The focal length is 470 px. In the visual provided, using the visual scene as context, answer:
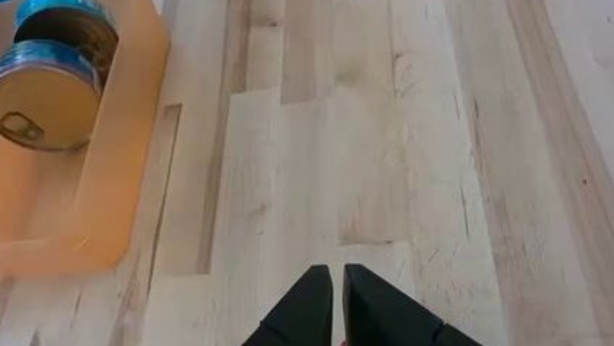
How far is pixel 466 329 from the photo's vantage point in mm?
253

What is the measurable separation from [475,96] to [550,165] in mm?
70

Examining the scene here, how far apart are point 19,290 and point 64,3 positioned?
22.7cm

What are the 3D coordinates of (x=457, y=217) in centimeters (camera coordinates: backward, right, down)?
(-28.8, 9.2, 2.7)

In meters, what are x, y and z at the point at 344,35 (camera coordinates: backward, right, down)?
(-0.394, 0.031, -0.112)

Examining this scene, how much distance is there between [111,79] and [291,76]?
13.7 cm

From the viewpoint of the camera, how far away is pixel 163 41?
432 millimetres

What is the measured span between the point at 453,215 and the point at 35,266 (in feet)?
0.926

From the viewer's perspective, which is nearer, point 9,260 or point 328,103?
point 9,260

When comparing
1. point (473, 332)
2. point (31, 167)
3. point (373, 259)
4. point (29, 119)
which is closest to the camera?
point (473, 332)

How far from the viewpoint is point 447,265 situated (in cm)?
27.4

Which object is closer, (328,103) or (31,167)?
(328,103)

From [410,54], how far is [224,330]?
242 mm

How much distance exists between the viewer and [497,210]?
285 mm

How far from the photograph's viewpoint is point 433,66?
354 millimetres

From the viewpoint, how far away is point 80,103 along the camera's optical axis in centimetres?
37.3

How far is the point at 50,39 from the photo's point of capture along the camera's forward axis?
387 millimetres

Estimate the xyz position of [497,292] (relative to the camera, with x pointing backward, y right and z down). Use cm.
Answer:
(-25.9, 10.5, 6.7)

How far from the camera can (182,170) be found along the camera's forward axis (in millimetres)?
361

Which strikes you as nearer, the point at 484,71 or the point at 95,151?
the point at 95,151

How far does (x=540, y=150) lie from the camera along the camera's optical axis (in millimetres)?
299

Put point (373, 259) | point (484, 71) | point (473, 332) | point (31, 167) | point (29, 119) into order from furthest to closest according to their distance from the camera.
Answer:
point (31, 167) → point (29, 119) → point (484, 71) → point (373, 259) → point (473, 332)

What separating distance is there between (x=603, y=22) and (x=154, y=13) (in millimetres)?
353
